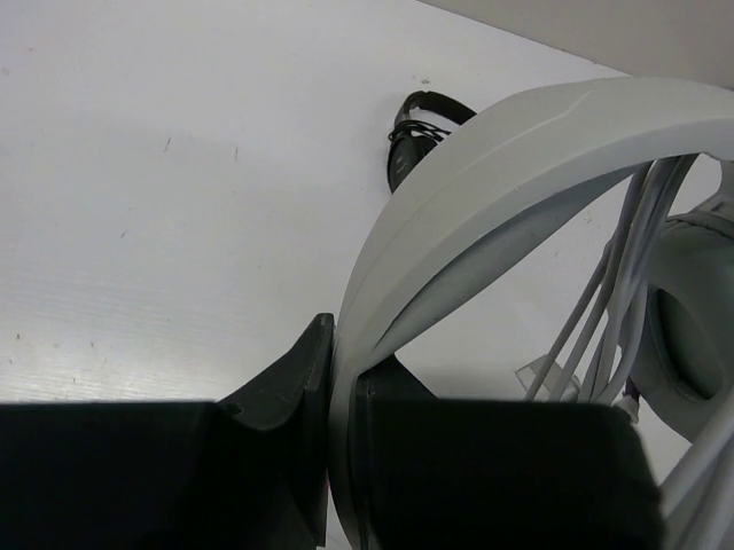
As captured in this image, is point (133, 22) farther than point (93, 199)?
Yes

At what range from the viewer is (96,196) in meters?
0.395

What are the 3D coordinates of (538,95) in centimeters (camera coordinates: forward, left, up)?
(9.8, -3.7, 4.0)

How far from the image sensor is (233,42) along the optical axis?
1.636ft

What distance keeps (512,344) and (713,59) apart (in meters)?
0.584

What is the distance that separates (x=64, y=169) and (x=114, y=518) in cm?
45.9

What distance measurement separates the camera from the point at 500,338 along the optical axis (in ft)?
1.537

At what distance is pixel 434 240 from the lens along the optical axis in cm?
8.4

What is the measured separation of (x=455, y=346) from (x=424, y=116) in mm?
281

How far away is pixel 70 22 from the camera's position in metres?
0.447

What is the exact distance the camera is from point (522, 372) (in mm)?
459

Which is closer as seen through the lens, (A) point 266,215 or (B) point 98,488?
(B) point 98,488

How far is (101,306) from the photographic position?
366mm

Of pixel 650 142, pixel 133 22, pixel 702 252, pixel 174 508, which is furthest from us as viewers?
pixel 133 22

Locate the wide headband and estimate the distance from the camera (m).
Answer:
(505,149), 0.086 m

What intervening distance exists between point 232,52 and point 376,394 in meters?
0.516

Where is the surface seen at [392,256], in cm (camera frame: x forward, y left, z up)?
(9.2, -0.5, 0.5)

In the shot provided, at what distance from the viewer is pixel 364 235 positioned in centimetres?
46.2
